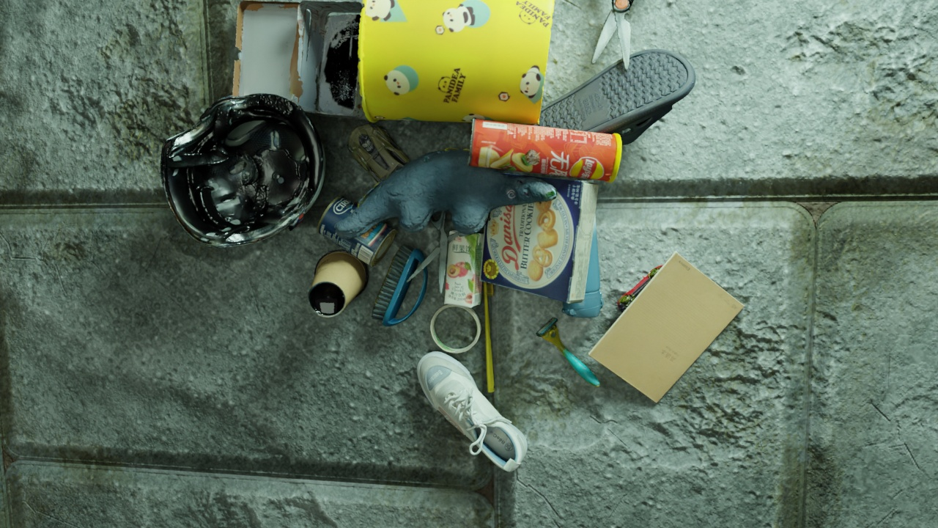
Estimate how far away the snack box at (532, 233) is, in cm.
104.2
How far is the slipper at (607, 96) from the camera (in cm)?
102.9
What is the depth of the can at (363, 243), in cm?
112.3
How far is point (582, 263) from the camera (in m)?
1.03
